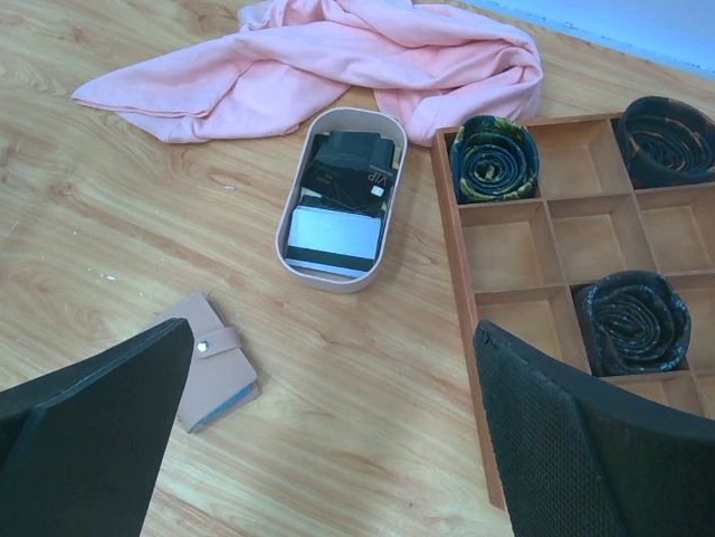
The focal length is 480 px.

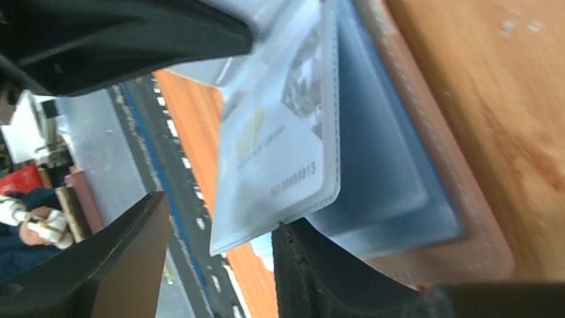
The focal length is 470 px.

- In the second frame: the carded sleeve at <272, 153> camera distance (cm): 13.2
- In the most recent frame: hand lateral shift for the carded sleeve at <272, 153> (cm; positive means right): +1.6
